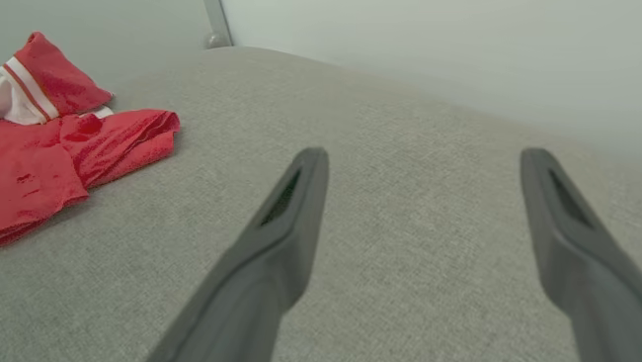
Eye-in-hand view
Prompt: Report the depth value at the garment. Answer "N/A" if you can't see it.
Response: 389 mm.

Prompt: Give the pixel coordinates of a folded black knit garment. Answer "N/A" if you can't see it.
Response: N/A

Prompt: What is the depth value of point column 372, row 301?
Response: 263 mm.

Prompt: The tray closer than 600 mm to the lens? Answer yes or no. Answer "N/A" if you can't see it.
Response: N/A

